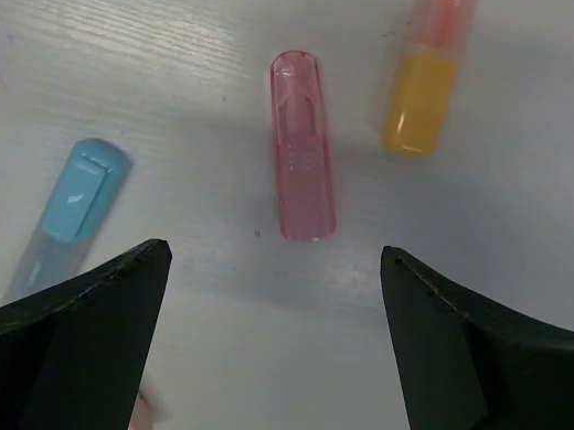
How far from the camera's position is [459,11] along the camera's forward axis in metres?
0.170

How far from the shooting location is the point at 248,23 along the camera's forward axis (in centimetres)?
18.1

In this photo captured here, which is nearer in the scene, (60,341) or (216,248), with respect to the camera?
(60,341)

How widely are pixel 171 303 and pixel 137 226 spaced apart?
0.148 ft

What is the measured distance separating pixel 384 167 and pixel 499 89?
0.062 meters

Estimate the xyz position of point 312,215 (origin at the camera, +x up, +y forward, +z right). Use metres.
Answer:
(0.000, 0.208, 0.012)

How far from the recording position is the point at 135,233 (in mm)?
212

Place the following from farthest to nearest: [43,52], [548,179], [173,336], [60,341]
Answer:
1. [173,336]
2. [548,179]
3. [43,52]
4. [60,341]

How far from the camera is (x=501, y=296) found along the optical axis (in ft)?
0.767

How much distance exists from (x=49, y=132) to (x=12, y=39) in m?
0.040

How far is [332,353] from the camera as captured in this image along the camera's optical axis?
24.2cm

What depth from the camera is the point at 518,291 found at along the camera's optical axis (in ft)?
0.765

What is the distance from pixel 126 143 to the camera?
196mm

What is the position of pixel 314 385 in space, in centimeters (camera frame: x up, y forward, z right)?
(-9.7, 24.9, 1.5)

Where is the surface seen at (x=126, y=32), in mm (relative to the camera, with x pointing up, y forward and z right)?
(77, 180, -68)

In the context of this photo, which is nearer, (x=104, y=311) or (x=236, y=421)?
(x=104, y=311)

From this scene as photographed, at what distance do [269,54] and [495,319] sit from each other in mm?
144

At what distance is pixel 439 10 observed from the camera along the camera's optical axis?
0.171 m

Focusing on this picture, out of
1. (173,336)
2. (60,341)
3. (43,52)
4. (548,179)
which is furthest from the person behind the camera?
(173,336)

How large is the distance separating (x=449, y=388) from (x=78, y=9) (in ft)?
0.625

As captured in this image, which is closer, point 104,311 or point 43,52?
point 104,311

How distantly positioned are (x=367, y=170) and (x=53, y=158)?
14.5 centimetres

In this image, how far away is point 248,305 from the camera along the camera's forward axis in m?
0.229
